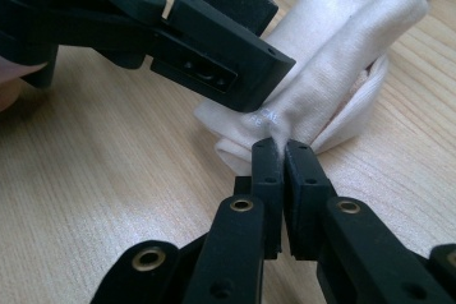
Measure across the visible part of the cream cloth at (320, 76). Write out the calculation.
True size ≈ 4.9 cm
Edge pixels: (273, 31), (366, 120)
Size in pixels = sqrt((366 - 273)^2 + (120 - 31)^2) = 129 px
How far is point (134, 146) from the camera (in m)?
0.126
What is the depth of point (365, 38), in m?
0.091
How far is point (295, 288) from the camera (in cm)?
9.4
